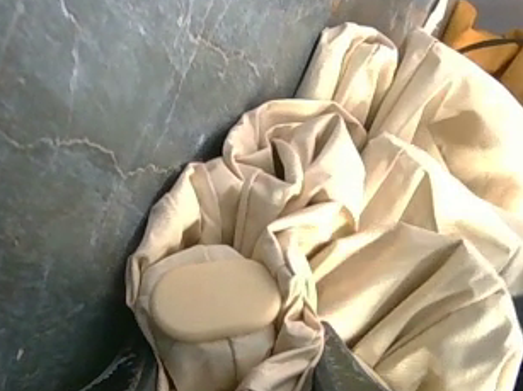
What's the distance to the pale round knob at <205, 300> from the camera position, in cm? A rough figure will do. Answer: approx. 11 cm
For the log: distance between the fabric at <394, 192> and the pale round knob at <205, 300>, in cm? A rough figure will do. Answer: approx. 7 cm
